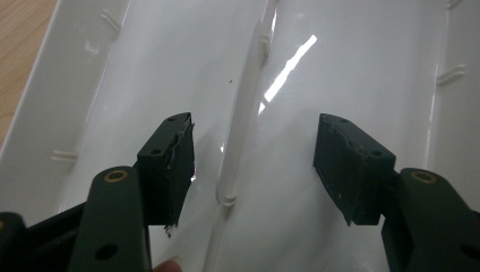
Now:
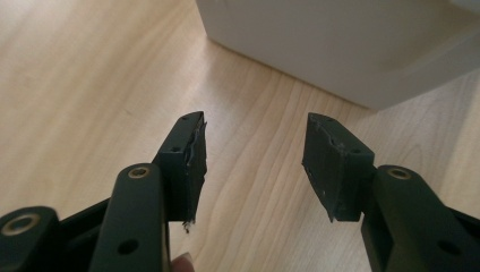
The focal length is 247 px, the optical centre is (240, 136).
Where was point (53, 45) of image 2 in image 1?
out of view
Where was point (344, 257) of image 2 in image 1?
out of view
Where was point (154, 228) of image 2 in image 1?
on the gripper
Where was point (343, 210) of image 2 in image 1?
on the gripper
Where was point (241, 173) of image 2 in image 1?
[371, 79]
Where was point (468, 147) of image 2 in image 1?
out of view
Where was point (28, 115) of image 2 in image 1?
out of view
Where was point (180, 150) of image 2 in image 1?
on the gripper
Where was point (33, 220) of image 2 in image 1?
on the gripper
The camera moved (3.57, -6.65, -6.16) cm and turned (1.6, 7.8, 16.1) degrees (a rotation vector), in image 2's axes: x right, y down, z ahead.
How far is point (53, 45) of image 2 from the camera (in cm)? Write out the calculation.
In image 1: out of view, so can't triangulate
Estimated depth ≈ 20.7 cm
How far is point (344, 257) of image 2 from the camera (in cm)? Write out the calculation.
In image 1: out of view, so can't triangulate
Estimated depth ≈ 17.5 cm
